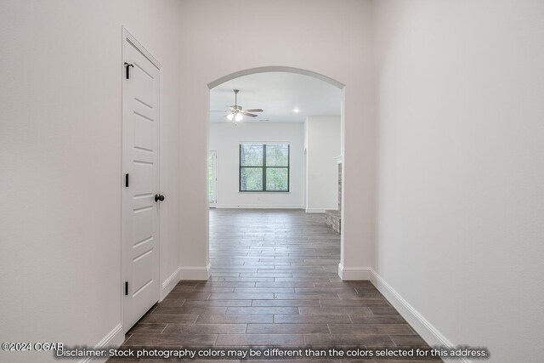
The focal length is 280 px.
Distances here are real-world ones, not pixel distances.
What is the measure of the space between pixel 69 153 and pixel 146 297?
1.49 m

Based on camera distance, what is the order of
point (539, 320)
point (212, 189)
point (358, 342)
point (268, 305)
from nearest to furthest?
point (539, 320), point (358, 342), point (268, 305), point (212, 189)

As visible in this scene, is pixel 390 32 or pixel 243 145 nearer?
pixel 390 32

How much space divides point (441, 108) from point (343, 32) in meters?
1.88

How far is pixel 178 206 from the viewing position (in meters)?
3.27

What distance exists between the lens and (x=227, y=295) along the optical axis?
2.87 meters

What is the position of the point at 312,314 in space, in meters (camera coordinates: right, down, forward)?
(0.35, 1.16, 2.46)

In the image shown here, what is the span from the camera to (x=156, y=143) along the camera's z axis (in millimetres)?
2662

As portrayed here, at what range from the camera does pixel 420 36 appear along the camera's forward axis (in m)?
2.19

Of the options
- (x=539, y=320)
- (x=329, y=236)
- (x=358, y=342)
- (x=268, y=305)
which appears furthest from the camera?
(x=329, y=236)

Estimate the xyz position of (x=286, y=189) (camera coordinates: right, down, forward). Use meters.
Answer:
(0.58, 0.30, 10.95)

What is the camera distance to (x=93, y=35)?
1.73m

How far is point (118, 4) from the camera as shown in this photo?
6.54 ft

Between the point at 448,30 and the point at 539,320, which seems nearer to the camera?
the point at 539,320

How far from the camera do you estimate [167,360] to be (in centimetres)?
188

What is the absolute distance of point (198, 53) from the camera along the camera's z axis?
10.8ft

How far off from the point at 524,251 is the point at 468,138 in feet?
2.20

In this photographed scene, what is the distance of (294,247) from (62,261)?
3766 mm

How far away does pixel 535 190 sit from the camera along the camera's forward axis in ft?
4.09

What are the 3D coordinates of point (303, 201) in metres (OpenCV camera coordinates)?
(1.19, 0.78, 10.88)

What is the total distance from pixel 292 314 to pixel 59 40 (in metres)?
2.49

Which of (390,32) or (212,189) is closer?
(390,32)

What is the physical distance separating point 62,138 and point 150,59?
1.35 metres
